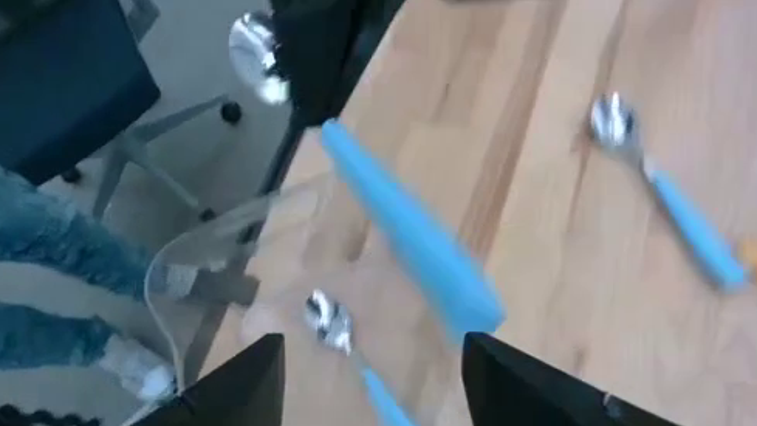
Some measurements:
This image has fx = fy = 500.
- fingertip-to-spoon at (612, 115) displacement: Right: 198 mm, up: 32 mm, forward: 281 mm.
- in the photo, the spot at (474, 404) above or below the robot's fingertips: Below.
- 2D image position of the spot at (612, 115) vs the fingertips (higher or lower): Higher.
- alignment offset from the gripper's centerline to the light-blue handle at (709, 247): Right: 232 mm, down: 42 mm.
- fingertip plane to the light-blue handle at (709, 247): 201 mm.
